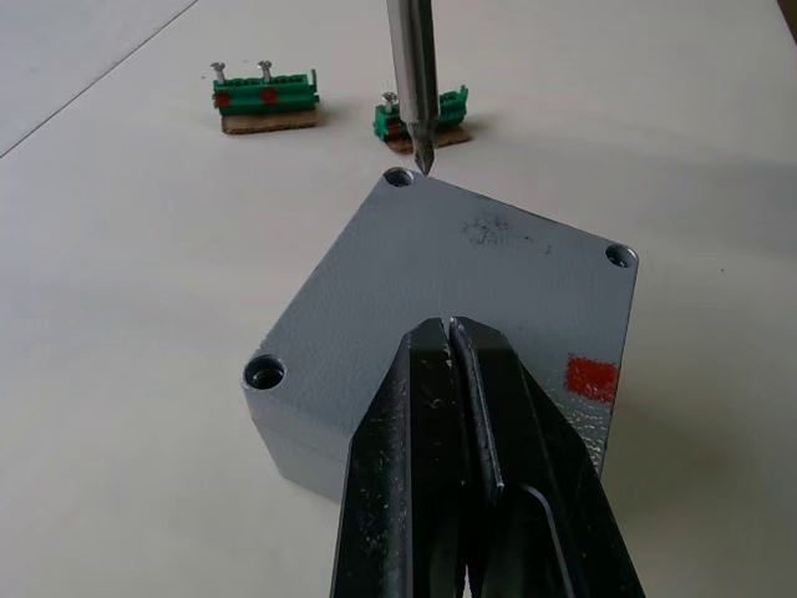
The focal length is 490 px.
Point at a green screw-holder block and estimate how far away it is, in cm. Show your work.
Location: (289, 92)
Edge pixels: (213, 100), (317, 89)
Span in the image = sqrt((317 - 213)^2 + (100 - 89)^2) = 105 px
True span ≈ 4.7 cm
Depth = focal length * true span / span in the image = 490 * 4.7 / 105 = 21.9 cm
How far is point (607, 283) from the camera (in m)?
0.12
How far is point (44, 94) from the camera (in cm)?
23.2
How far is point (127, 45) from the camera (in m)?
0.26
